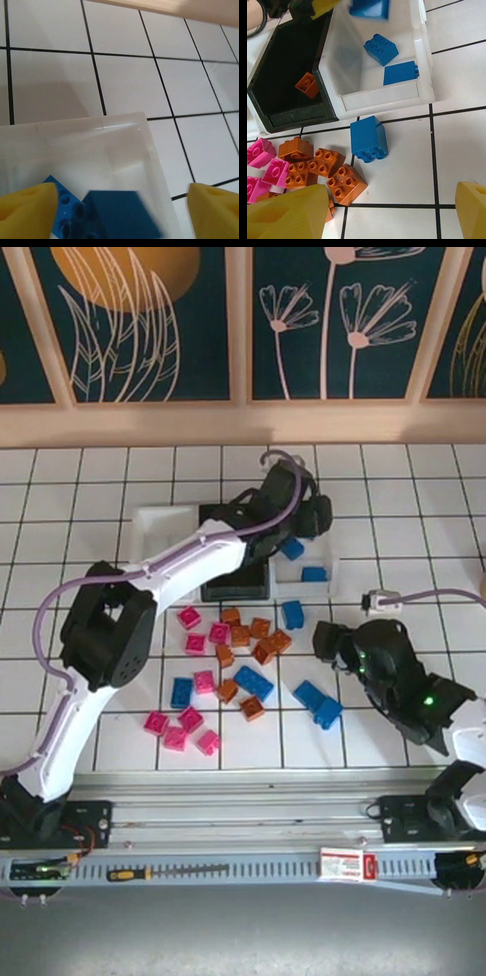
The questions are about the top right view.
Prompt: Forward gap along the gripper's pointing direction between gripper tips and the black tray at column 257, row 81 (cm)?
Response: 20.0 cm

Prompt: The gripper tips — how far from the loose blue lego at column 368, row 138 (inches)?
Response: 4.8 in

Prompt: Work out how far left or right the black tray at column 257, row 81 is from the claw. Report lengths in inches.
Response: left: 7.2 in

